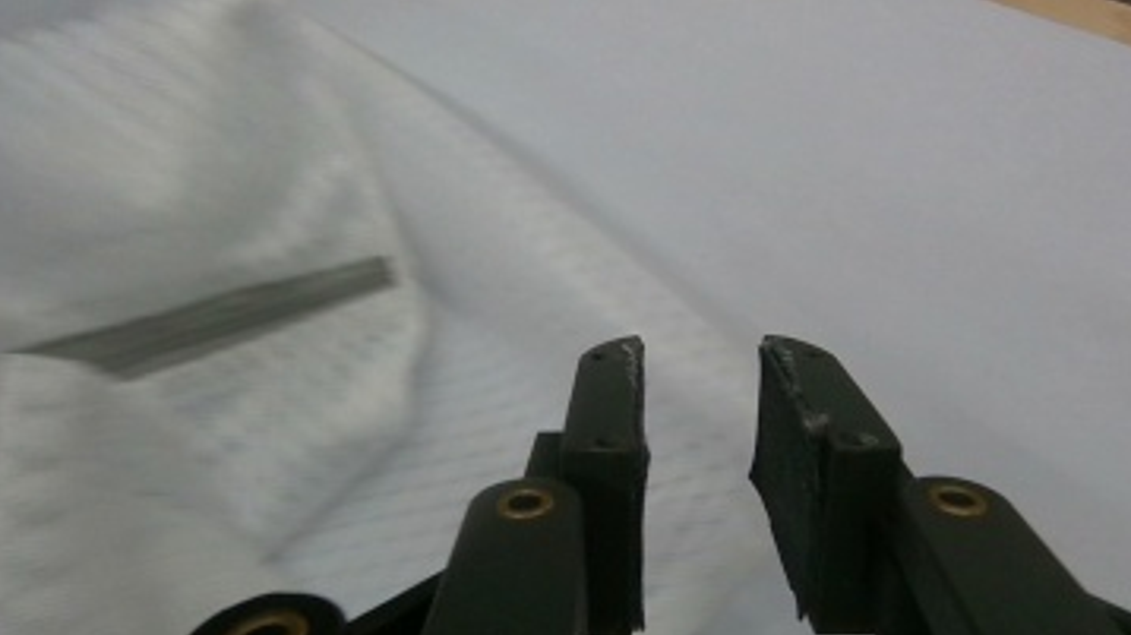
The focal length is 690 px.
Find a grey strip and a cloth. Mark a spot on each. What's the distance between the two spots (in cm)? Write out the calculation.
Grey strip: at (216, 323), depth ≈ 20.8 cm
Cloth: at (232, 424), depth ≈ 18.8 cm
Offset in the image plane ≈ 3.4 cm
Depth offset = 20.8 − 18.8 = 2.0 cm
Total distance = √(offset in the image plane² + depth offset²) = √(3.4² + 2.0²) = 3.9 cm
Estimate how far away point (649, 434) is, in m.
0.176
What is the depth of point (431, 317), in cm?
20.2
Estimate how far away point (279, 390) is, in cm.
19.3
